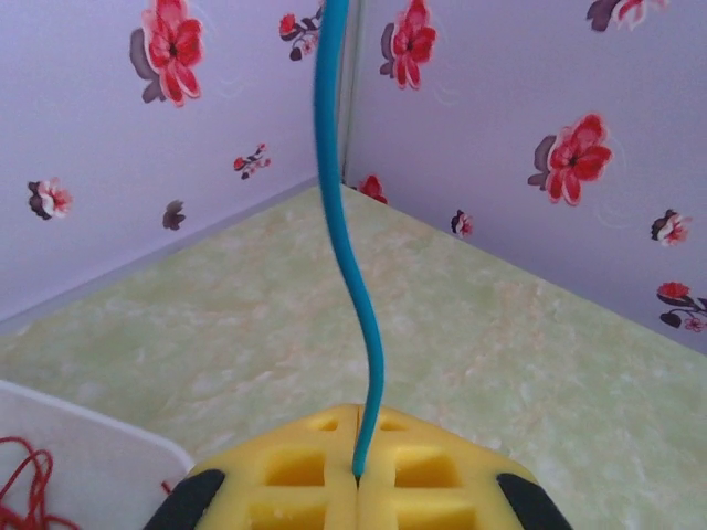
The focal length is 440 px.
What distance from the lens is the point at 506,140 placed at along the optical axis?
1.931 ft

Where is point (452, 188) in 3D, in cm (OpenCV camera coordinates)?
(15.3, -11.8, 67.2)

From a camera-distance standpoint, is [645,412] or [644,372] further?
[644,372]

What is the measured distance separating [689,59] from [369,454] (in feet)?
1.831

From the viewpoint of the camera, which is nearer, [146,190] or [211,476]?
[211,476]

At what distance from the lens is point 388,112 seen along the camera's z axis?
679 mm

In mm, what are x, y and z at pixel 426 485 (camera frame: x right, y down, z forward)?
(12, 37, 72)

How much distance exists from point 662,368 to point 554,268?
200 mm

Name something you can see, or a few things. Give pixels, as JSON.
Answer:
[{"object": "thin blue-green plastic-sheathed cable", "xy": [331, 199]}]

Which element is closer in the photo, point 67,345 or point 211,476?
point 211,476

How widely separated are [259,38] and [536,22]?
337mm

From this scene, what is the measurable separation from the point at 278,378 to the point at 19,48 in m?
0.360

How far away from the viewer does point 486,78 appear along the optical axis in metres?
0.568

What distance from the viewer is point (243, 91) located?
0.562 metres

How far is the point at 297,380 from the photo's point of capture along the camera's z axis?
0.406 m

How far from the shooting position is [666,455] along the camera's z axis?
1.248ft

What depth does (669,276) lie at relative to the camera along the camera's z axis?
537 millimetres

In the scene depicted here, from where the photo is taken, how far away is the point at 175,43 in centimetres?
46.3
